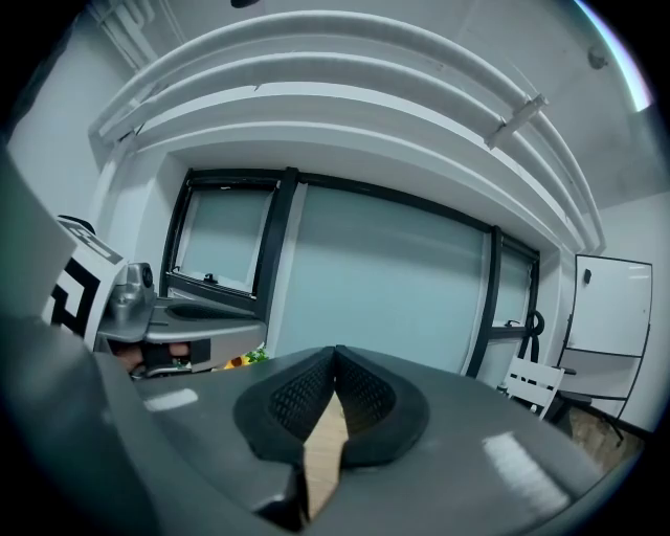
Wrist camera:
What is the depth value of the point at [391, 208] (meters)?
1.021 meters
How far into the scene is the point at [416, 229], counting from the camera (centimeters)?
102.3 centimeters
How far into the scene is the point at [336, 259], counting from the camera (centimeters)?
99.8 centimeters
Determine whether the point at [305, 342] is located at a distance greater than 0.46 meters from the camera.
yes
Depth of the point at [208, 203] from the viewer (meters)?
0.957 meters
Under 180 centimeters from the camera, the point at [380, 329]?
yes
